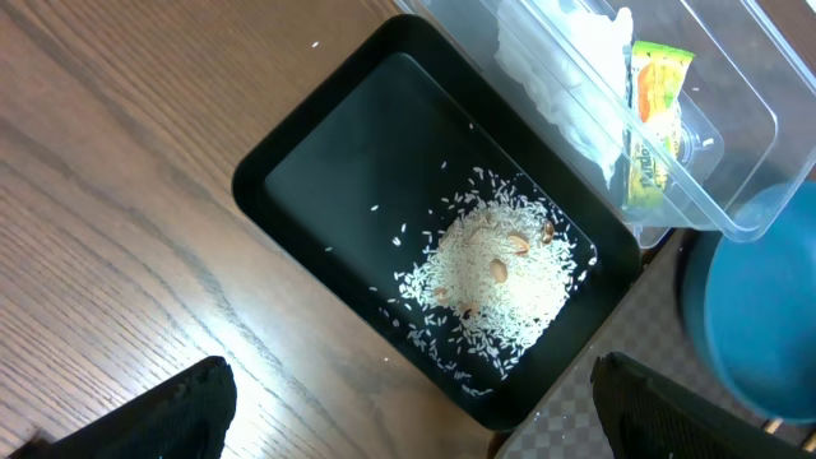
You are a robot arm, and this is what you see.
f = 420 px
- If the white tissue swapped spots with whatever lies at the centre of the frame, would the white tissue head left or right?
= left
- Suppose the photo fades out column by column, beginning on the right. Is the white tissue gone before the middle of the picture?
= yes
